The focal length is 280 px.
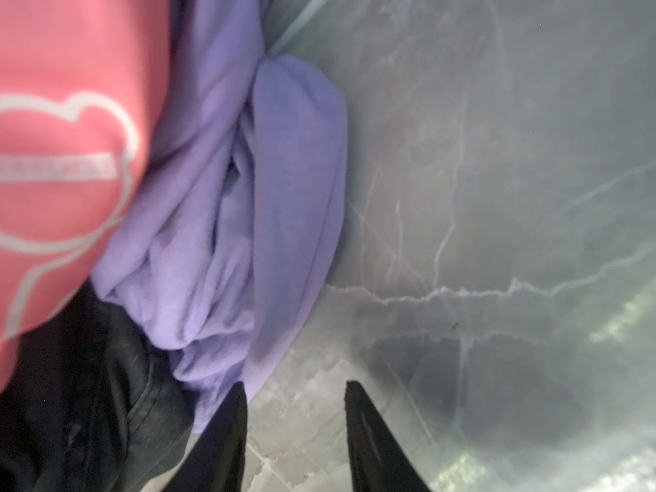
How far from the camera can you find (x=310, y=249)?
0.096m

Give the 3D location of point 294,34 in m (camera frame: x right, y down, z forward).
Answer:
(-0.013, -0.077, 0.104)

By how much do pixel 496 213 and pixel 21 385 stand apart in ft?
0.523

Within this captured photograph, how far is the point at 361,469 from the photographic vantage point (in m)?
0.081

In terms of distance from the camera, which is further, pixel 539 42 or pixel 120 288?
pixel 120 288

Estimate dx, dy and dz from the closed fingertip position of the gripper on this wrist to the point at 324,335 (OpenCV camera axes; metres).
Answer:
(0.010, -0.014, 0.019)

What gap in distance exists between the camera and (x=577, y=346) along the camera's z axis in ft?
0.259

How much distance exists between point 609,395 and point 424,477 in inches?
2.33

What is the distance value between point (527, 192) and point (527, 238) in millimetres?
11

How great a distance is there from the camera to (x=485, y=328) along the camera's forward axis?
8.8 centimetres

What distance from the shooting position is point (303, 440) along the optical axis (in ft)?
0.416

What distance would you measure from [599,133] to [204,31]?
10.1 centimetres

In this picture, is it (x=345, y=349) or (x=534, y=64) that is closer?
(x=534, y=64)

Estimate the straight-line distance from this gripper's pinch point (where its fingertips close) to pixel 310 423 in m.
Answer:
0.038

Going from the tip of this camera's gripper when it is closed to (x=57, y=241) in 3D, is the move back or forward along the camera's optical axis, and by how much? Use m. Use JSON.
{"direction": "back", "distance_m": 0.052}

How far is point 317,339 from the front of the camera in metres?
0.116

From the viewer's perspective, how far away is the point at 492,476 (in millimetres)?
92

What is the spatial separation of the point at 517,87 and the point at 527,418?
0.279 ft

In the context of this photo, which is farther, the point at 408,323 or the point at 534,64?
the point at 408,323

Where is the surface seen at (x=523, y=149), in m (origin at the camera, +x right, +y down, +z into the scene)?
(0.051, -0.024, 0.078)

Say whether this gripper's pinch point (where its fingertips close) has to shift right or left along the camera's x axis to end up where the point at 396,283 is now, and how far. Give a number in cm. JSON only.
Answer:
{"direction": "right", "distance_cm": 3.5}

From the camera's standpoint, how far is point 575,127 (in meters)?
0.074

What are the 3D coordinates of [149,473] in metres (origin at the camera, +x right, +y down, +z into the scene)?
(-0.092, 0.110, 0.135)

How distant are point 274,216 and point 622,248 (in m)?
0.088

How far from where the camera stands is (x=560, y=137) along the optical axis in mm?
75
